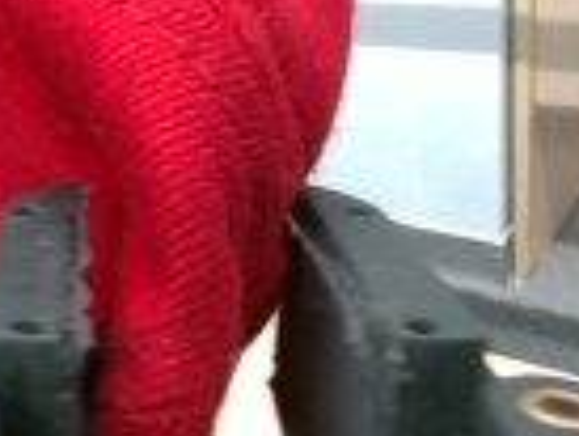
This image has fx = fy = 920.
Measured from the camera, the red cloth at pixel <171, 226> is 8 centimetres away.
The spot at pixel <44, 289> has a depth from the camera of 8 centimetres.
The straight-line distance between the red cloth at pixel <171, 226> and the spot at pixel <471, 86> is 142 centimetres.
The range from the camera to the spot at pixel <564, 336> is 147 centimetres.
